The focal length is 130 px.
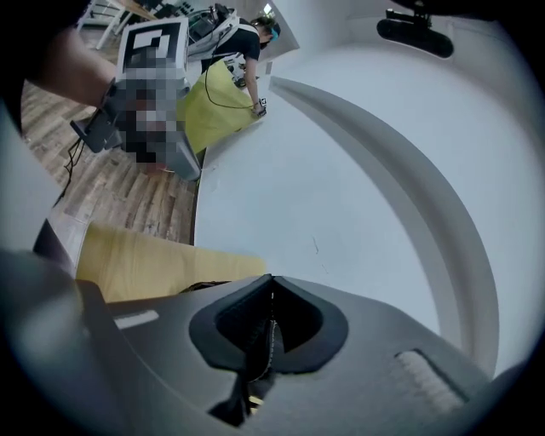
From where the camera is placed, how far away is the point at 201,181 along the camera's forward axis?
1322 mm

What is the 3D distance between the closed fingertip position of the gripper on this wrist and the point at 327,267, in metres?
0.44

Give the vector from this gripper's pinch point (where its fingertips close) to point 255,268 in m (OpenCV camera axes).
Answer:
(-0.065, 0.170, 0.400)

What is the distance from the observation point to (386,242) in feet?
1.22

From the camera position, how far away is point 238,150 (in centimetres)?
112.1

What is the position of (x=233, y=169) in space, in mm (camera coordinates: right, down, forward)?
(-326, -378, 1028)

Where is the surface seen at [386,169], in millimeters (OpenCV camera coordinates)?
(501, -202, 440)

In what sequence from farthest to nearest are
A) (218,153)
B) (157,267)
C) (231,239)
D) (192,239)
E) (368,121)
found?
(218,153)
(192,239)
(231,239)
(368,121)
(157,267)

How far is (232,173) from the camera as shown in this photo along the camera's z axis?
1.02 metres

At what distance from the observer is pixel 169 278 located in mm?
229

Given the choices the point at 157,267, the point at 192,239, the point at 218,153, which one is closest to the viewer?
the point at 157,267

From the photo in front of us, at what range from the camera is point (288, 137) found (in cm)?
82.3

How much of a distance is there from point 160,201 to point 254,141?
3.164ft

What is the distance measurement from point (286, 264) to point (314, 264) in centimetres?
12.4

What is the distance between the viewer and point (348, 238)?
1.477 feet

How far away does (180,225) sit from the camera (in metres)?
0.99

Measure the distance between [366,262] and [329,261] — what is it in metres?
0.14

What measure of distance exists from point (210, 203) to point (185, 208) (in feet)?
1.03

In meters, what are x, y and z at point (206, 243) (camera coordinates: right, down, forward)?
(-0.493, 0.219, 0.889)

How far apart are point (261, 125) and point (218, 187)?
71.3 centimetres

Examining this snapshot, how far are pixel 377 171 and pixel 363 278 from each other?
45.0 cm

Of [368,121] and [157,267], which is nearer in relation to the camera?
[157,267]

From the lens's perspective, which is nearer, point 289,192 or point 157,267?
point 157,267

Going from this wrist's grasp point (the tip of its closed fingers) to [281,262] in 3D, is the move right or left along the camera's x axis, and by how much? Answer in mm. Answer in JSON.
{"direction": "right", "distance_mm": 47}

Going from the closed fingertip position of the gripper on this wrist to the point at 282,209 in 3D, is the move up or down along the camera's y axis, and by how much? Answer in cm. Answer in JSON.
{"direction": "up", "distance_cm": 7.8}

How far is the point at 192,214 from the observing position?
3.719ft

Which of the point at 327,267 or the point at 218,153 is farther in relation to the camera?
the point at 218,153
